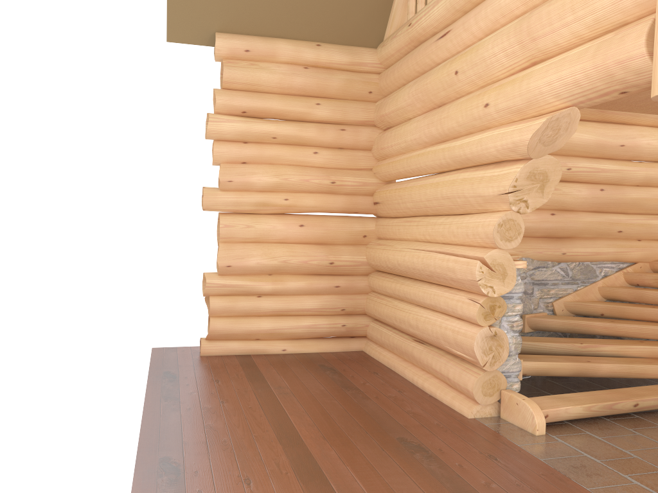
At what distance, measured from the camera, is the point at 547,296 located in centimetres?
712

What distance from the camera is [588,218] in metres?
7.09

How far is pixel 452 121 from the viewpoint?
5.91 meters

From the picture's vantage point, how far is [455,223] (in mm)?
6024

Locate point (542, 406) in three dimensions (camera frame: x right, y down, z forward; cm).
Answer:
(196, 146, 523)

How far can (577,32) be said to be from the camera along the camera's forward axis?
165 inches

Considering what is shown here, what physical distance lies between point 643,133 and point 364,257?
13.0 ft

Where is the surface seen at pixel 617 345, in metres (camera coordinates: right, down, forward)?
(3.19, 1.10, 6.29)

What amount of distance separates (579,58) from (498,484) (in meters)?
3.09

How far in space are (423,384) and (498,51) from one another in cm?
355

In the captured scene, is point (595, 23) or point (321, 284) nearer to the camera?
point (595, 23)

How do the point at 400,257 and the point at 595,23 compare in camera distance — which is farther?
the point at 400,257

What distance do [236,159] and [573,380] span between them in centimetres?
516

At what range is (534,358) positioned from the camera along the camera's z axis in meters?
5.94

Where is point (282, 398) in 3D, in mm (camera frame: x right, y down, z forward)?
(-485, 1583, 5937)

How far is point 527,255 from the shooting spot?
693cm

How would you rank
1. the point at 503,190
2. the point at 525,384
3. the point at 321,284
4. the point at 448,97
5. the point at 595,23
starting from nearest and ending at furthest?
the point at 595,23 → the point at 503,190 → the point at 448,97 → the point at 525,384 → the point at 321,284

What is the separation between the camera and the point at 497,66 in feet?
17.0

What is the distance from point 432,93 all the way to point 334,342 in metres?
3.80

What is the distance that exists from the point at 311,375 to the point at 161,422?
7.19 feet

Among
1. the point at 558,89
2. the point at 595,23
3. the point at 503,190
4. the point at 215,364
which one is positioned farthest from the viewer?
the point at 215,364

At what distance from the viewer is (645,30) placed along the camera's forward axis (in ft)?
11.5
